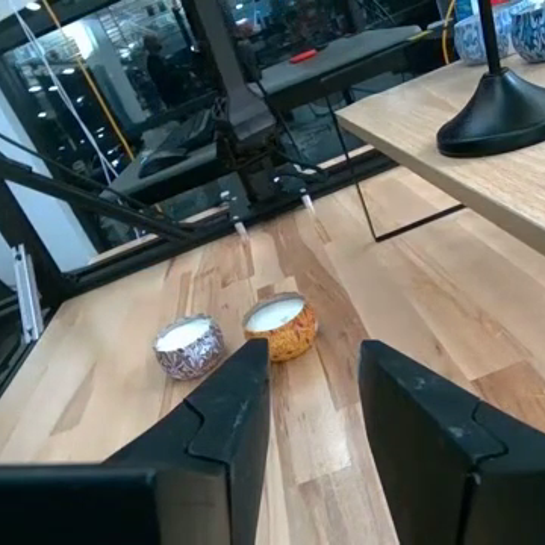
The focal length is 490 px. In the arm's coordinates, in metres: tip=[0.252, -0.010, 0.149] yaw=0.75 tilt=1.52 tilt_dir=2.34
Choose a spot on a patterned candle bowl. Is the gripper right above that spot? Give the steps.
Patterned candle bowl: pixel (191, 348)
Spot straight below the gripper: below the picture
Gap right in the picture ≈ -0.141 m
Gap up in the picture ≈ 0.274 m
Picture right, in the arm's axes = (cos(yaw), sin(yaw)) = (cos(0.75), sin(0.75)) = (0.732, 0.682)
Picture up, in the arm's axes = (-sin(yaw), cos(yaw)) = (-0.682, 0.732)
Move = gap right × picture right + gap up × picture up = -0.141 × (0.732, 0.682) + 0.274 × (-0.682, 0.732) = (-0.290, 0.104) m
Goal = tip + move = (0.252, -0.010) + (-0.290, 0.104) = (-0.038, 0.094) m
Distance to move = √((-0.290)² + 0.104²) = 0.308 m
Lined up (within 0.02 m)? 0.308 ≥ 0.02, so no
